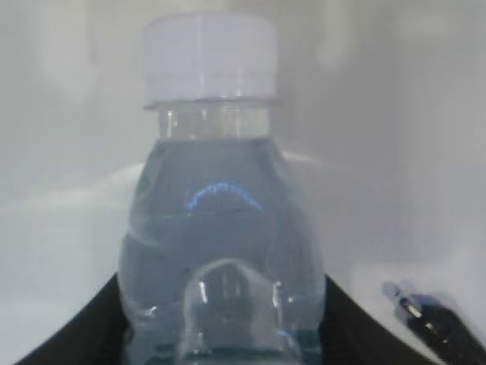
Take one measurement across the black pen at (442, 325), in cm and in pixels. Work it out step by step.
Real span ~ 1.6 cm
Endpoints: (426, 343), (455, 313)
Apparent span = sqrt((455 - 426)**2 + (343 - 313)**2) = 42 px
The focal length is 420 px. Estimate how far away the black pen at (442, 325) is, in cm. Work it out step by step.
Distance = focal length * real span / apparent span = 420 * 1.6 / 42 = 16.0 cm
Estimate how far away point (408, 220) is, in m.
0.166
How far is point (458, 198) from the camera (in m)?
0.165
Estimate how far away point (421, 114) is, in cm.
16.3
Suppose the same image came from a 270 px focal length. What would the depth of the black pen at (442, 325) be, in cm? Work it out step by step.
Distance = focal length * real span / apparent span = 270 * 1.6 / 42 = 10.3 cm
